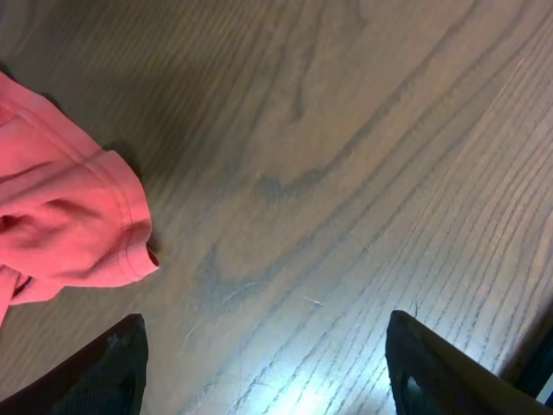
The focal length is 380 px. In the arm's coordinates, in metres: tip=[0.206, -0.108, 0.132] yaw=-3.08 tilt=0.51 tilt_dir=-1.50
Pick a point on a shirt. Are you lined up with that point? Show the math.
Shirt: pixel (25, 219)
Going straight down, the gripper lands at: (265, 279)
Offset right in the image ≈ -0.145 m
Offset up in the image ≈ 0.036 m
Image right, in the arm's axes = (cos(yaw), sin(yaw)) = (cos(-3.08), sin(-3.08)) = (-0.998, -0.062)
Image up, in the arm's axes = (-sin(yaw), cos(yaw)) = (0.062, -0.998)
Move = offset right * image right + offset up * image up = -0.145 * (-0.998, -0.062) + 0.036 * (0.062, -0.998) = (0.147, -0.027) m
New position = tip + move = (0.206, -0.108) + (0.147, -0.027) = (0.353, -0.135) m
Length of the move = sqrt(0.147^2 + (-0.027)^2) = 0.149 m
Lined up (within 0.02 m)? 0.149 >= 0.02, so no
